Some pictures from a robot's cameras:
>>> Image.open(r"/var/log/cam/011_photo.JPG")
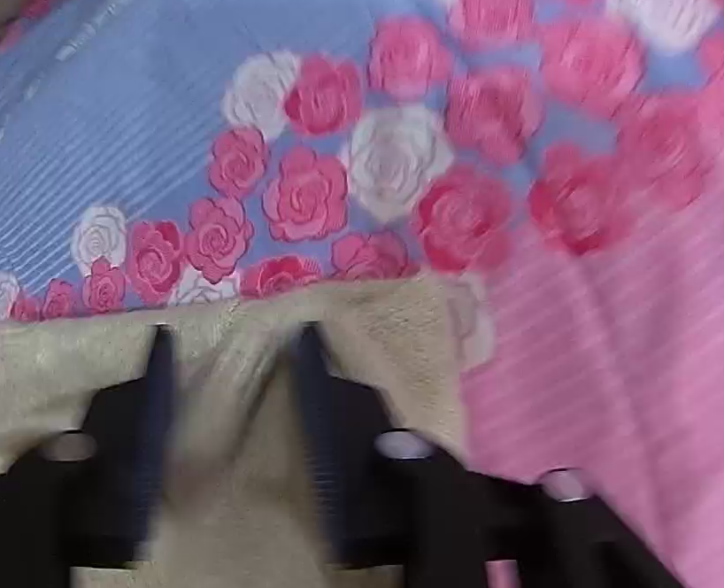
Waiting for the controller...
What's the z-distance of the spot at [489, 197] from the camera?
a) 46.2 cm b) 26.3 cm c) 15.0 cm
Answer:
c
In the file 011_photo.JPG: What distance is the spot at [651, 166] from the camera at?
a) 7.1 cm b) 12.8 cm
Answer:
b
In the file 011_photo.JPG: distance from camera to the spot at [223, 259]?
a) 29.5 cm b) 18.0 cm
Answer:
b
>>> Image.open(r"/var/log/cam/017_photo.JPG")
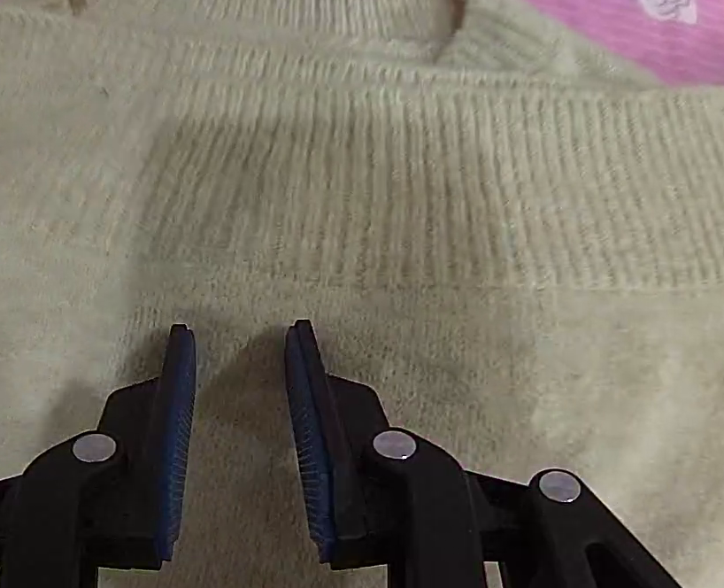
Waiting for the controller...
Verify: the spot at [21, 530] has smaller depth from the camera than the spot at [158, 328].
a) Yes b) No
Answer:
a
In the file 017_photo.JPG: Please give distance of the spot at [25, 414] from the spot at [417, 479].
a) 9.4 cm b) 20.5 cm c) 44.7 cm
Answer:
a
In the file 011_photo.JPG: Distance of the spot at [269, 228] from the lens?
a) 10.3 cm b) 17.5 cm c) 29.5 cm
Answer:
b
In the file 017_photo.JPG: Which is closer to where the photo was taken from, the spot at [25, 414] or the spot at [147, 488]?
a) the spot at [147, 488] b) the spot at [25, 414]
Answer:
a
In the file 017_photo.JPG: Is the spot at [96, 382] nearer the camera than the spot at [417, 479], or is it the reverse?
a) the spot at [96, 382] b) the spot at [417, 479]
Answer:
b
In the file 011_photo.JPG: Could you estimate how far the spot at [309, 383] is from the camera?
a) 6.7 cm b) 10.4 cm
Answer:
b
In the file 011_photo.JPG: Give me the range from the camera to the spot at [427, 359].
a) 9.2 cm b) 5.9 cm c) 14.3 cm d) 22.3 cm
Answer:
c
